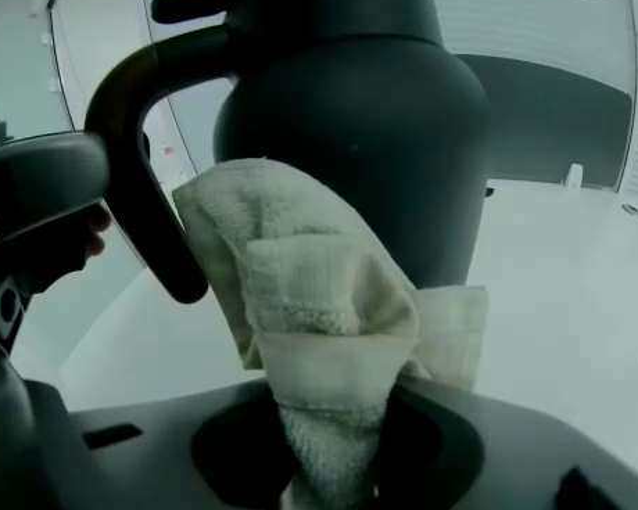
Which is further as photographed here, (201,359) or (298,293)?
(201,359)

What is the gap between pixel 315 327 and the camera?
7.0cm

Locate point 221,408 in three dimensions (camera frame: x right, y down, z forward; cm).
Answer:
(-3.5, 5.3, 6.0)

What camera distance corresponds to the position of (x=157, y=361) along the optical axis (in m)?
0.195

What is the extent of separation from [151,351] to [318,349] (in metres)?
0.265

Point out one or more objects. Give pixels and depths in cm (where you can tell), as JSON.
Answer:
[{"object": "curved handle", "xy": [139, 178]}, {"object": "bunched cream cloth", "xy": [316, 318], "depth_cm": 7.0}]

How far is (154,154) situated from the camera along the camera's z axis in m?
1.286

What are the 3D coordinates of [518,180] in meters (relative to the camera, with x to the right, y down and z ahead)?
(0.419, -0.167, 0.325)

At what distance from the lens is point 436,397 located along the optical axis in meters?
0.062

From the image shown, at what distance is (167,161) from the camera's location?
1299 mm

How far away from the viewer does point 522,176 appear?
13.02 inches

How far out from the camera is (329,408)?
6.0cm

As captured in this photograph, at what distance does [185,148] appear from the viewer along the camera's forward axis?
0.619 metres

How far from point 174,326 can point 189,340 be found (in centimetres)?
4.8

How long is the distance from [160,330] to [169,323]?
0.056 ft

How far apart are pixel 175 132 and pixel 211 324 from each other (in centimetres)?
70.8

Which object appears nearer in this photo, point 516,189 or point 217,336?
point 217,336

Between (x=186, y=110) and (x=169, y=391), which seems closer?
(x=169, y=391)
